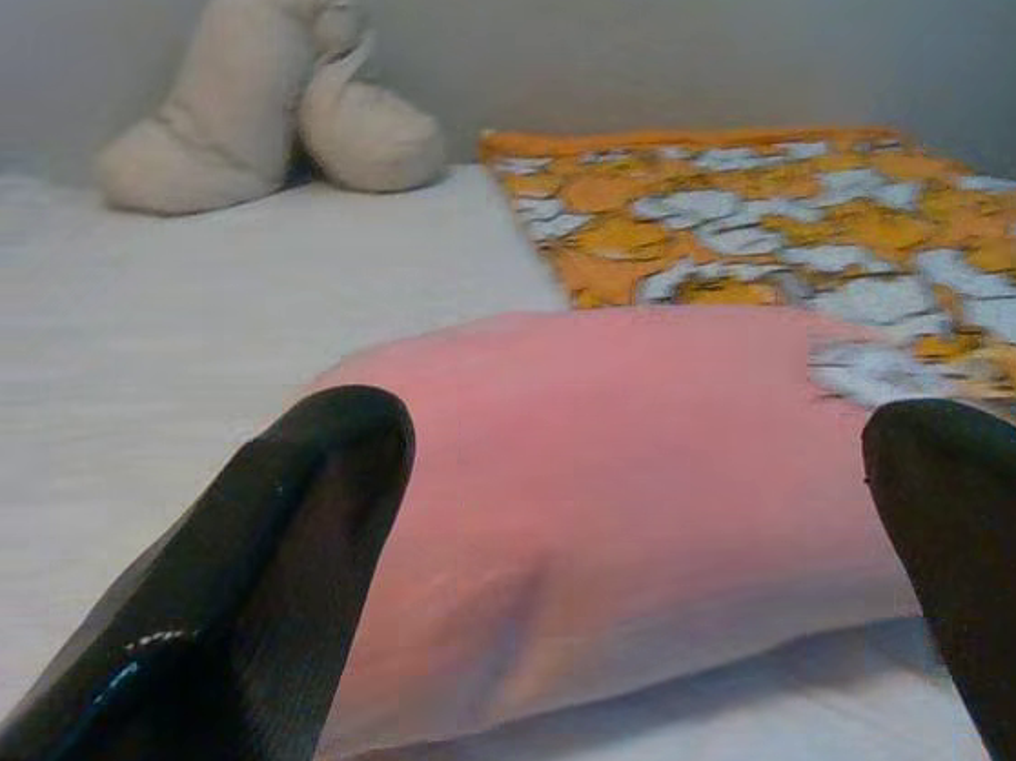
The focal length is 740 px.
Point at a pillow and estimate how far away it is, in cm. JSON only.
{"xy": [640, 508], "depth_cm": 29.9}
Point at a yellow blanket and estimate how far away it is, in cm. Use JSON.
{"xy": [1013, 290], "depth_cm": 77.8}
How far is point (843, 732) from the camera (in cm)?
34.2
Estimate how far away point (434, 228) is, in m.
0.956
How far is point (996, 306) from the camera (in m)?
0.742
